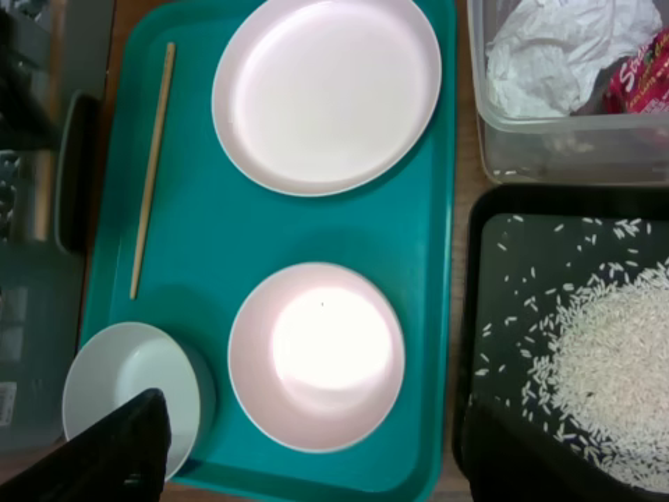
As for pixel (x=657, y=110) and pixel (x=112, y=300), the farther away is pixel (x=112, y=300).
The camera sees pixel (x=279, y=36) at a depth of 381 millimetres.
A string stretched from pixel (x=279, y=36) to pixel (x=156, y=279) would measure 233 millimetres.
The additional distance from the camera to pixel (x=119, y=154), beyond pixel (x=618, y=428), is 120 millimetres.
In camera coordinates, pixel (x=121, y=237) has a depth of 401 millimetres.
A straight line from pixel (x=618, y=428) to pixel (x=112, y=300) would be 395 millimetres long.
